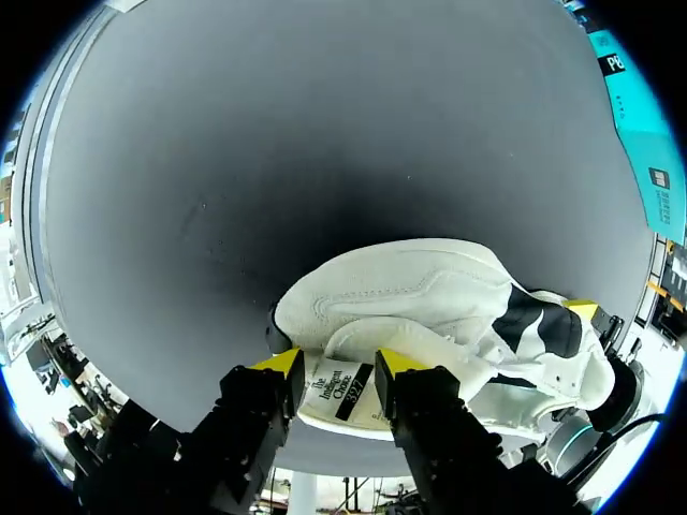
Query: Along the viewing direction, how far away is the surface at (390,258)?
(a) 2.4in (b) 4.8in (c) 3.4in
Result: (b) 4.8in
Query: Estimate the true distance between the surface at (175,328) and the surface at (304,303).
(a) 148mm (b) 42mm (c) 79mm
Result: (a) 148mm
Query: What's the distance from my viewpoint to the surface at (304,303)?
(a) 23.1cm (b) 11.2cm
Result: (b) 11.2cm
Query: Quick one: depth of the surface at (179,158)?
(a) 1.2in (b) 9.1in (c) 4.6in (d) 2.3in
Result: (c) 4.6in
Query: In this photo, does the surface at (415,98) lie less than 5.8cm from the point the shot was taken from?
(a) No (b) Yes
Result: (a) No
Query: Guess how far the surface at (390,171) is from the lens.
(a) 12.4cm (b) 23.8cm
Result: (a) 12.4cm
